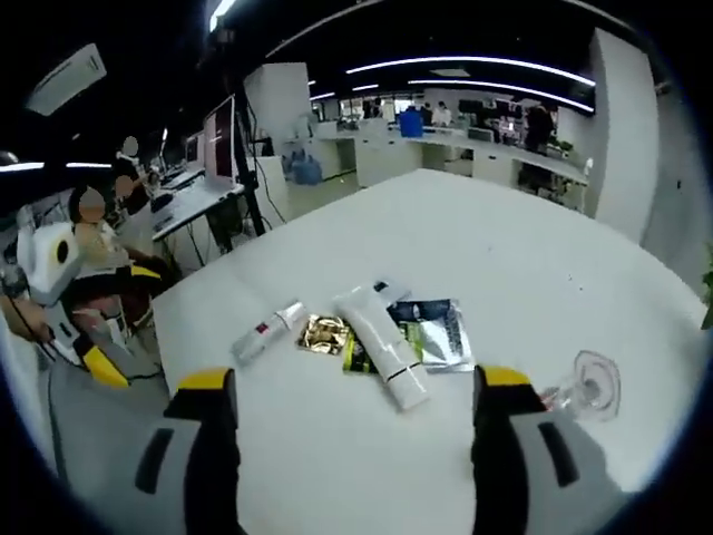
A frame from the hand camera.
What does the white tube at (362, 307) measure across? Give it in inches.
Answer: 1.7
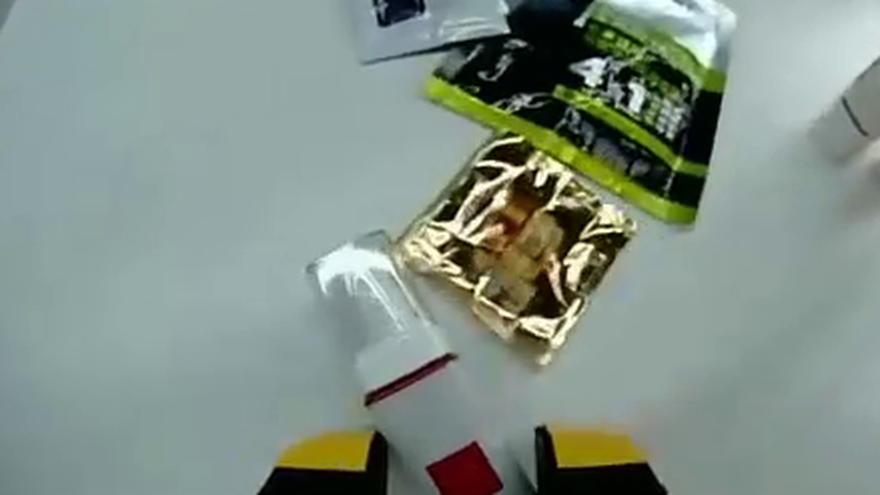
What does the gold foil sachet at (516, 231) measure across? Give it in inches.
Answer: 2.4
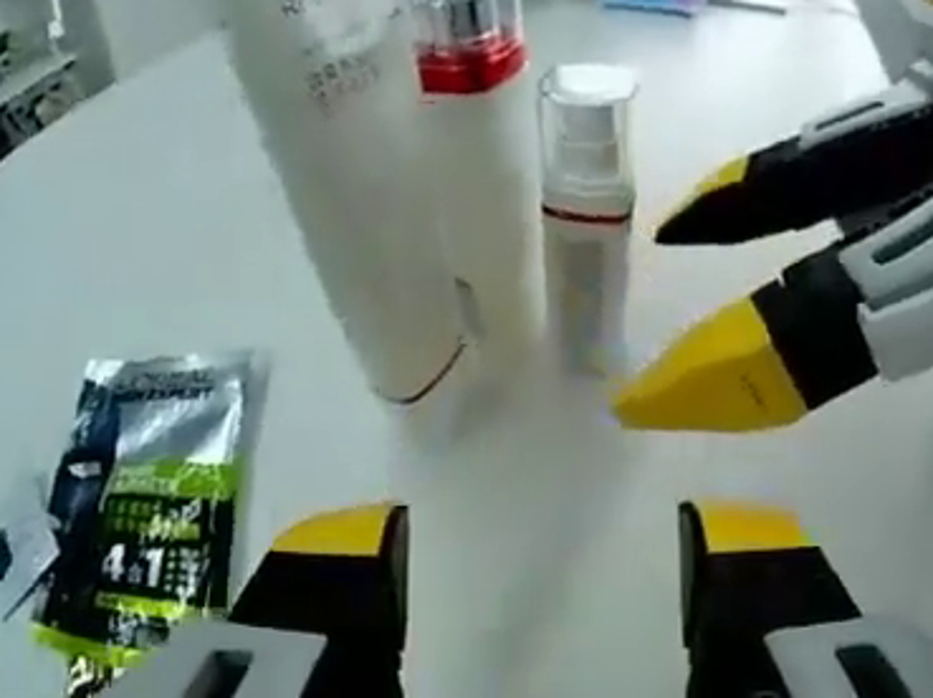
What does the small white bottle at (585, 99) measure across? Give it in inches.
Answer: 1.1
